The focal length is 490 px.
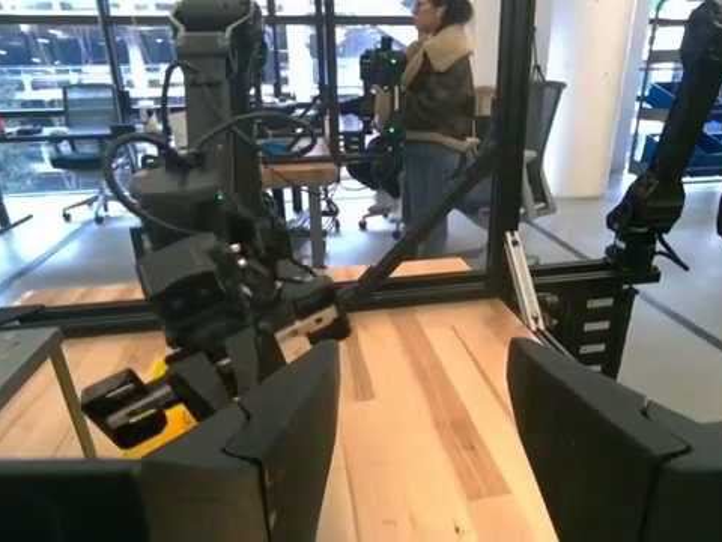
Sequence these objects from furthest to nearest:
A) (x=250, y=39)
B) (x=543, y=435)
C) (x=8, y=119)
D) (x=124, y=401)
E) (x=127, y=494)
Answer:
(x=8, y=119) → (x=250, y=39) → (x=124, y=401) → (x=543, y=435) → (x=127, y=494)

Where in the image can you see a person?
(430, 112)

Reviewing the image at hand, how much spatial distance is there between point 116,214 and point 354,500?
4688 millimetres

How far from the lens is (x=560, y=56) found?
12.495ft

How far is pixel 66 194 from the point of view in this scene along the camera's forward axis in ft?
14.655

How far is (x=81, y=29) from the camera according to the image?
12.859ft

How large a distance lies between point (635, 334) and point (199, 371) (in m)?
2.464

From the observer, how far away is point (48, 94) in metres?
4.012

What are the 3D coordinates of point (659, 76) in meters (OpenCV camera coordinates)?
(2.666, -1.740, 4.192)

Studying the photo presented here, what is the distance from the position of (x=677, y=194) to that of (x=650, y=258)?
116mm

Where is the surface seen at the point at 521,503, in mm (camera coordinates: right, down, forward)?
(132, 191, 390)

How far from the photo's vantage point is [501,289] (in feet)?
2.442

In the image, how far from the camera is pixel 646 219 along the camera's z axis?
731 mm

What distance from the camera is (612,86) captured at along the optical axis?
3.867m

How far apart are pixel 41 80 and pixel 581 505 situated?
16.199ft

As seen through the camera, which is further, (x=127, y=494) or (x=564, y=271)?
(x=564, y=271)

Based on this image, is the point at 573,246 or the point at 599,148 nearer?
the point at 573,246

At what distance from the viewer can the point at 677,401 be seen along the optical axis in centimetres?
180.8
